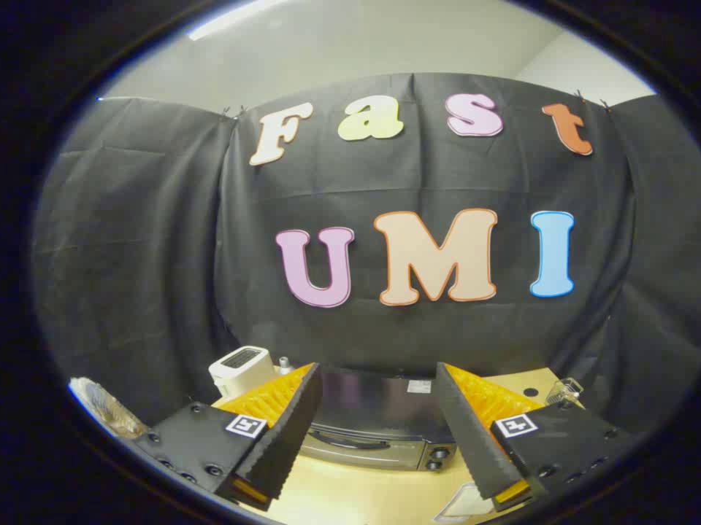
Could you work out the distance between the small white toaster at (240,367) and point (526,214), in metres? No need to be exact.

1.00 m.

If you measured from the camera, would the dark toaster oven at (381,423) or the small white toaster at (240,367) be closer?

The dark toaster oven.

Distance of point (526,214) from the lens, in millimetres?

557 mm.

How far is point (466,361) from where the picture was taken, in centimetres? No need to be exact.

66 cm.

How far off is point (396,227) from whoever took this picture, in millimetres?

675 mm.

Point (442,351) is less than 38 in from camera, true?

Yep.

